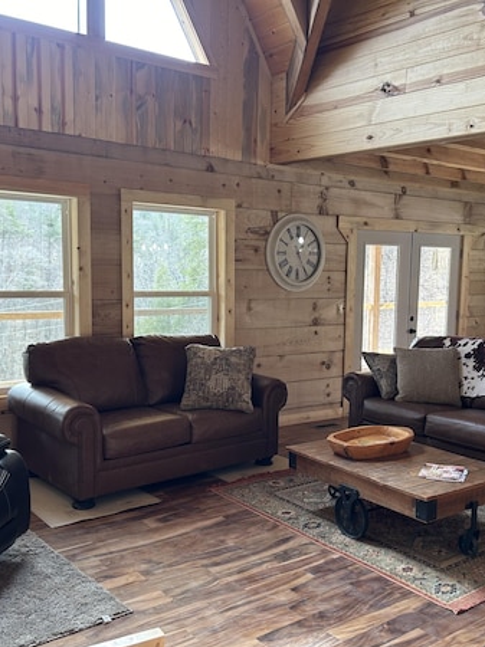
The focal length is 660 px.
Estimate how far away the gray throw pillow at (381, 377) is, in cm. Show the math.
Opposite edges: (382, 352), (382, 398)
True size ≈ 34.6 cm
Size in the image = 398 - 352 = 46 px
Depth = focal length × true size / size in the image = 660 × 34.6 / 46 = 496.4 cm
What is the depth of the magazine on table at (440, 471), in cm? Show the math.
Opposite edges: (419, 471), (468, 474)
True size ≈ 24.9 cm
Size in the image = √((468 - 419)² + (474 - 471)²) = 49 px
Depth = focal length × true size / size in the image = 660 × 24.9 / 49 = 335.4 cm
